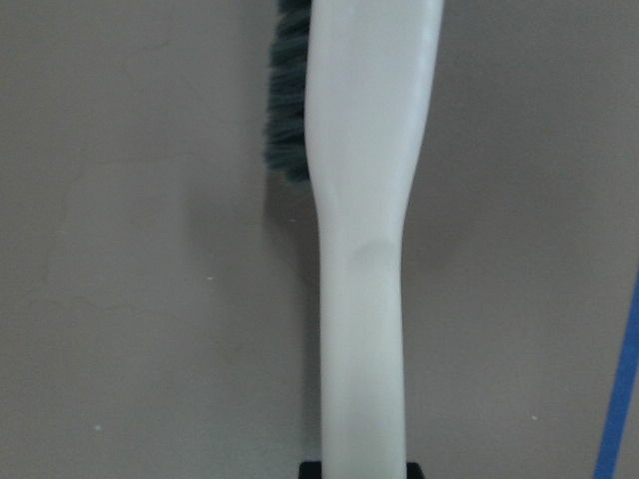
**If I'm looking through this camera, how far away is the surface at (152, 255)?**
0.219 metres.

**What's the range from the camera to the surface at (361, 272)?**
0.135 metres.

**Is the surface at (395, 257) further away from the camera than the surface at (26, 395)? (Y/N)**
N.

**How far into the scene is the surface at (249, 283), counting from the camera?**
0.221 metres.

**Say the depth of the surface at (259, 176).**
0.212 metres.

